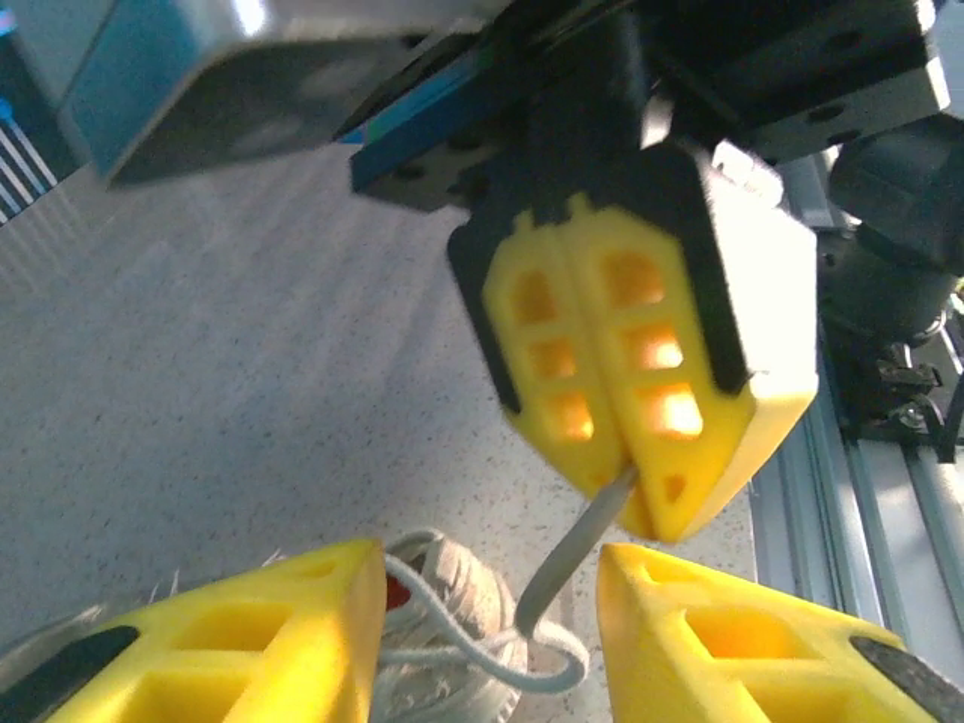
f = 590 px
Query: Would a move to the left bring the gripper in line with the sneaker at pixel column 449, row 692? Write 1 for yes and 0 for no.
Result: 1
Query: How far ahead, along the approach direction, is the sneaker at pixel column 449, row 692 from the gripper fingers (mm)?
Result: 70
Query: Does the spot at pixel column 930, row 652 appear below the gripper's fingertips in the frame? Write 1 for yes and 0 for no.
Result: 1
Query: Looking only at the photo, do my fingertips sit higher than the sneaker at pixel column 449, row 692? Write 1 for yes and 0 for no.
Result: 1
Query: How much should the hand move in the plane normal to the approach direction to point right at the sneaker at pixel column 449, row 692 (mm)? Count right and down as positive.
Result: [-15, 137]
